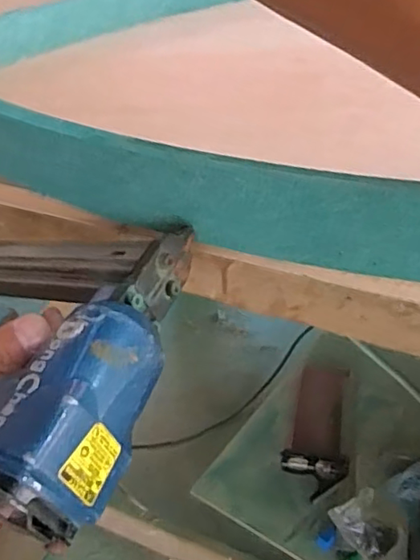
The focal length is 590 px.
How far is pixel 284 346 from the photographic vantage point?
1.333 m

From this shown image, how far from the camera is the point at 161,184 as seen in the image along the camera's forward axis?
320 millimetres

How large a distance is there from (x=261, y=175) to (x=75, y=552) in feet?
3.047

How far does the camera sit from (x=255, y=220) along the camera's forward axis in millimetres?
307

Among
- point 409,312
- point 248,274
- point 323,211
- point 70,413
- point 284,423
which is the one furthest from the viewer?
point 284,423

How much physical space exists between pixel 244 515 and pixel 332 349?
42.4 cm

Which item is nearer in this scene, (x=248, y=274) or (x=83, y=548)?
(x=248, y=274)

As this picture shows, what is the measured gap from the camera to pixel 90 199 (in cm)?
35.9

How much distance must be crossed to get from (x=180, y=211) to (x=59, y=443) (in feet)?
0.491

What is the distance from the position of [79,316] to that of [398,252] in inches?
6.21

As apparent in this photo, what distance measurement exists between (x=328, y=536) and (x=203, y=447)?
0.393 metres

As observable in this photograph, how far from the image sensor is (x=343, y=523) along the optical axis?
78.0 centimetres

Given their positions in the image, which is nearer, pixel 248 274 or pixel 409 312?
pixel 409 312

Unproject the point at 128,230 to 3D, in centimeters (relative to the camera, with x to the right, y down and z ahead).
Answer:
(-5.1, -3.0, 37.0)

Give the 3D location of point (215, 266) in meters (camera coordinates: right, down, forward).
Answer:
(0.004, -0.009, 0.445)

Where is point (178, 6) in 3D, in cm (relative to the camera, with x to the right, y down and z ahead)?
(-3.0, -25.4, 56.8)

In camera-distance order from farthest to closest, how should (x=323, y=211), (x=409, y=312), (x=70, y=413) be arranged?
(x=409, y=312) > (x=323, y=211) > (x=70, y=413)

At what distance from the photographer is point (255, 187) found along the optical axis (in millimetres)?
295

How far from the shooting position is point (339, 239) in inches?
11.72

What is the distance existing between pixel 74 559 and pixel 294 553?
42.6cm

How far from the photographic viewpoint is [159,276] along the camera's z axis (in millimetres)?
305

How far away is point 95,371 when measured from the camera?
247 millimetres
